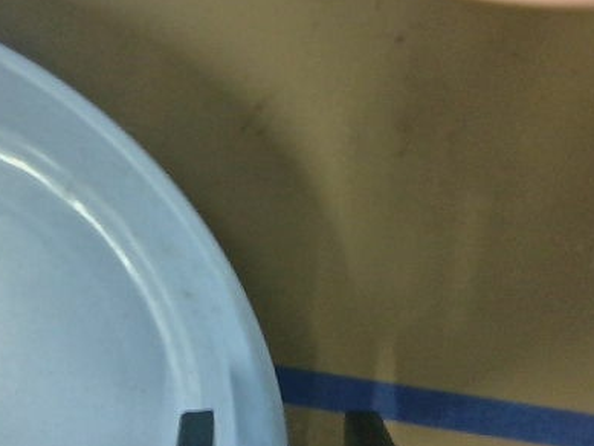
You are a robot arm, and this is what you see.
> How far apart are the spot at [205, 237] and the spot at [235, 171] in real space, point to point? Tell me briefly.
The Euclidean distance from the spot at [205, 237] to the spot at [235, 171] measures 0.7 in.
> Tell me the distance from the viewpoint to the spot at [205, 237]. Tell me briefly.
The z-distance from the camera to the spot at [205, 237] is 5.8 in.
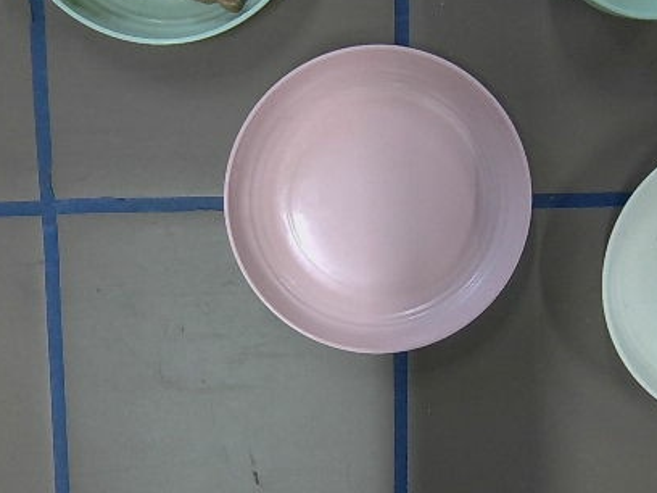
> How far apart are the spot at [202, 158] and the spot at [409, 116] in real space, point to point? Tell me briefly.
The Euclidean distance from the spot at [202, 158] to the spot at [409, 116] measures 5.7 in.
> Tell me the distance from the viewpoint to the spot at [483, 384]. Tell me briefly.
The z-distance from the camera to the spot at [483, 384] is 20.5 in.
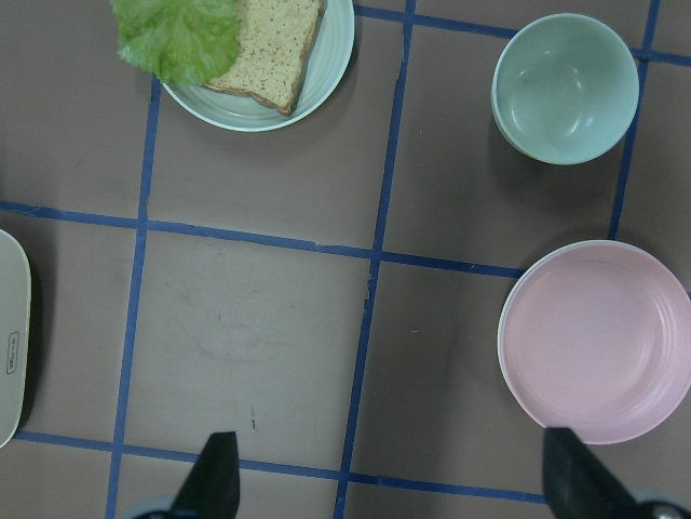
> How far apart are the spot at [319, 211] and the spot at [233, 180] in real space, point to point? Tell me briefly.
The Euclidean distance from the spot at [319, 211] to the spot at [233, 180] measures 3.7 in.
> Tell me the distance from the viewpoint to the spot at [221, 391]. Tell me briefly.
The z-distance from the camera to the spot at [221, 391] is 20.8 in.
